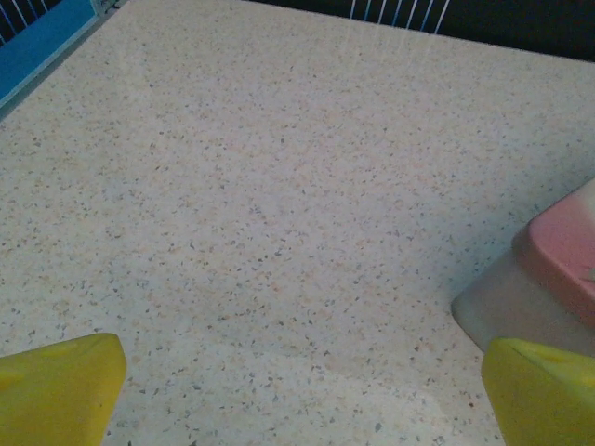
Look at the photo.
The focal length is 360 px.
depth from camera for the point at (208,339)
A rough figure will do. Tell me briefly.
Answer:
The range from the camera to the point at (208,339) is 8 inches.
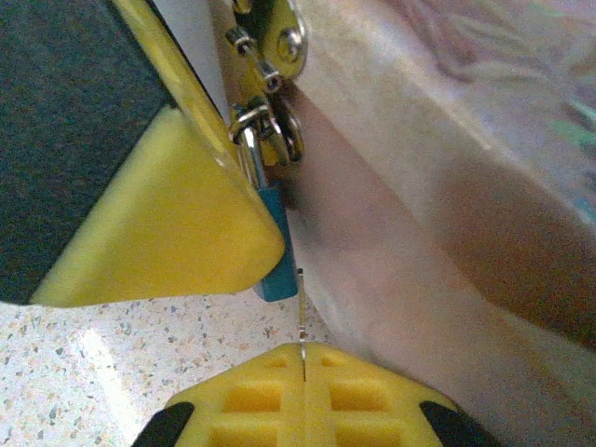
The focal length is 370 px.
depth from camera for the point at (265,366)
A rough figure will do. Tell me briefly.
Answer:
The range from the camera to the point at (265,366) is 3 inches.
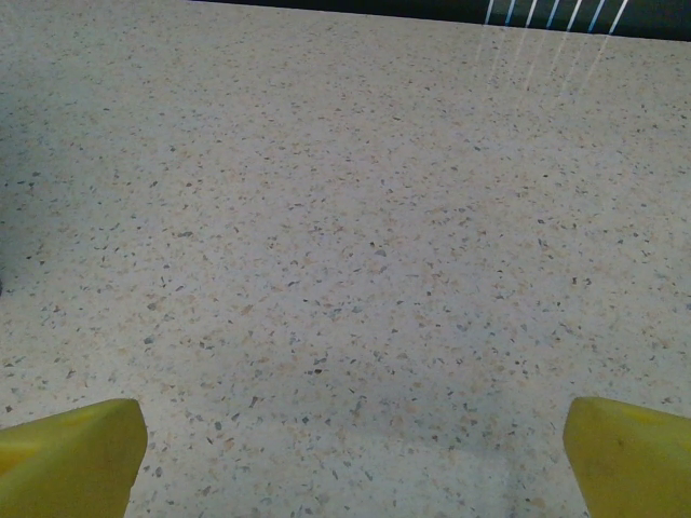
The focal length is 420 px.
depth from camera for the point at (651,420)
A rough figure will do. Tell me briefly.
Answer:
The range from the camera to the point at (651,420) is 3 inches.
